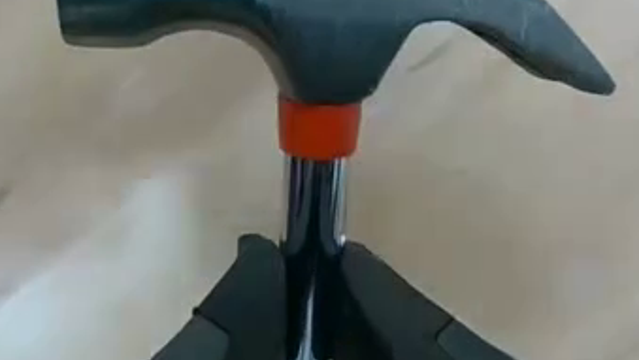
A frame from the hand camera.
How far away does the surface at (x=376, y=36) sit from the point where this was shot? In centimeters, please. Estimated at 8.3 centimeters.
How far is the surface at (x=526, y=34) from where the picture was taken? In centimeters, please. 8.9 centimeters.
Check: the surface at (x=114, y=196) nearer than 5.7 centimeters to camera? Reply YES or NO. NO
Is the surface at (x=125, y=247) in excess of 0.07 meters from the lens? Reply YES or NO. YES
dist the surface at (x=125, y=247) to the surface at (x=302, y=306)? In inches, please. roughly 2.0 inches
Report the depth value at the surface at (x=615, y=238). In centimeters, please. The camera is 13.9 centimeters from the surface at (x=615, y=238).
